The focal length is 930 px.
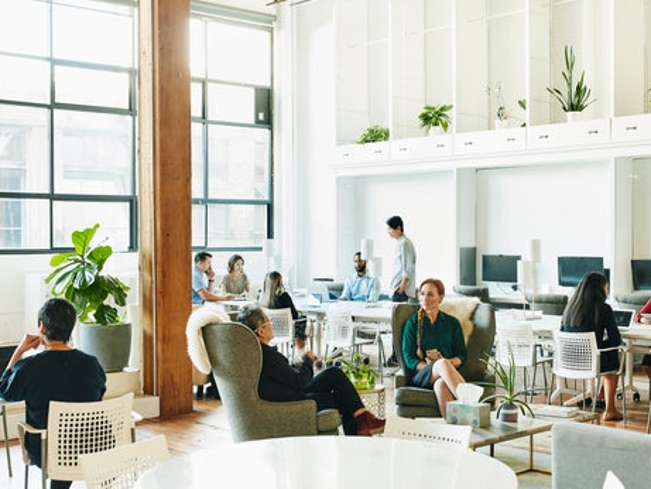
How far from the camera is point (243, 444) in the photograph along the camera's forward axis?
11.2 feet

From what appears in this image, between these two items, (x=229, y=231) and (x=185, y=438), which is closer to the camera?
(x=185, y=438)

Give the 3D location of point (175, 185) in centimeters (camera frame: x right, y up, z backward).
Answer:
(-118, 46, -739)

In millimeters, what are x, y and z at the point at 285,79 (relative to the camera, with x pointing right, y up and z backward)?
(-568, 2375, -13454)

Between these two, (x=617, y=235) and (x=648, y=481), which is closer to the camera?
(x=648, y=481)

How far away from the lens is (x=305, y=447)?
10.8 ft

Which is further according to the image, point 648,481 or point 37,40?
point 37,40

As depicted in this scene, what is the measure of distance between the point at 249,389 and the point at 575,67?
704 cm

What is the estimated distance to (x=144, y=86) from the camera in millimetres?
7423

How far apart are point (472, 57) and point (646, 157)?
2666 millimetres

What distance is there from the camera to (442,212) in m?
12.0

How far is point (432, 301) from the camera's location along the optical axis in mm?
6097

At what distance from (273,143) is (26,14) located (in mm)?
3863

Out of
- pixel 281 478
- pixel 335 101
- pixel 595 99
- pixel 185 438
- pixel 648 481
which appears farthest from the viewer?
pixel 335 101

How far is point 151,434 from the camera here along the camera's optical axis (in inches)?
262

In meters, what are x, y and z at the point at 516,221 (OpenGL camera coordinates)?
(2.31, 0.28, -11.17)

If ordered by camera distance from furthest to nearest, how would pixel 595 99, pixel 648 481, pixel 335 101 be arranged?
pixel 335 101, pixel 595 99, pixel 648 481

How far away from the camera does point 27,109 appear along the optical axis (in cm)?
1148

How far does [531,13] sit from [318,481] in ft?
28.3

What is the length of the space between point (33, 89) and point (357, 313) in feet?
18.1

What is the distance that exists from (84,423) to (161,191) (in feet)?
11.3

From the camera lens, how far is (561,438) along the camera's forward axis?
412cm

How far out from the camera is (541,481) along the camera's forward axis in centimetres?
533
